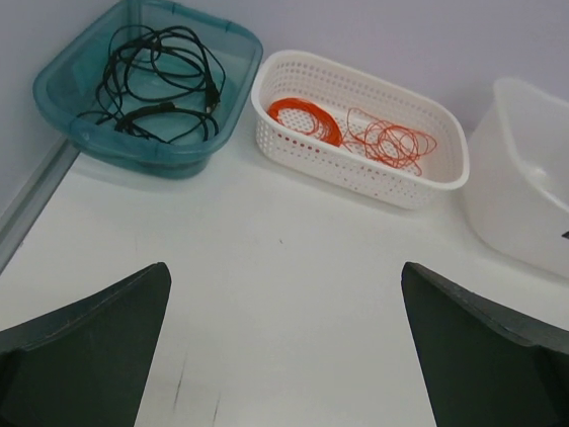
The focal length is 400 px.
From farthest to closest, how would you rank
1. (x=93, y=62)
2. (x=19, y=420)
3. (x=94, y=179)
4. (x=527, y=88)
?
(x=527, y=88) > (x=93, y=62) > (x=94, y=179) > (x=19, y=420)

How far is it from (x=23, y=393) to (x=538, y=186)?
600 millimetres

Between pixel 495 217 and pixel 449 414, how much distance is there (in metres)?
0.574

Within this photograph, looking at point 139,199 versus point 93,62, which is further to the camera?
point 93,62

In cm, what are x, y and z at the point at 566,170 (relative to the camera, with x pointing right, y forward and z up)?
(56.7, 78.7, 8.6)

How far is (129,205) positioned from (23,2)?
25.2 centimetres

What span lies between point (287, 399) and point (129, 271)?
0.226m

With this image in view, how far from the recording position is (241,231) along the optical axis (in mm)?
531

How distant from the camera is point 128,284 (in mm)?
115

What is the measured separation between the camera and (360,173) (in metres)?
0.583

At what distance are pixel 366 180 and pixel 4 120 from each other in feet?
1.533

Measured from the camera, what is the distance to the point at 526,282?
61.2cm

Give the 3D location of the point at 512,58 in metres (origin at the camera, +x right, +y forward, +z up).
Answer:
(0.430, 0.743, 0.292)

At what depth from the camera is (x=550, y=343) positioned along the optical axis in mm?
71

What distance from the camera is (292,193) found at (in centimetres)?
60.0

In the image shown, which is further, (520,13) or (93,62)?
(520,13)

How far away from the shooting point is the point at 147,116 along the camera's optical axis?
621 millimetres

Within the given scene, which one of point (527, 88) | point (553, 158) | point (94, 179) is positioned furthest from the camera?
point (553, 158)

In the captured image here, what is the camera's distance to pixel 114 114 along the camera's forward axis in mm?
597

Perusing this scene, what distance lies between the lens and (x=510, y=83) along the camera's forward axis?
0.728 metres

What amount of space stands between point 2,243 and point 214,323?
0.832 feet

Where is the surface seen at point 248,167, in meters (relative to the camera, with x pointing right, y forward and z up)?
(-0.055, 0.610, 0.070)
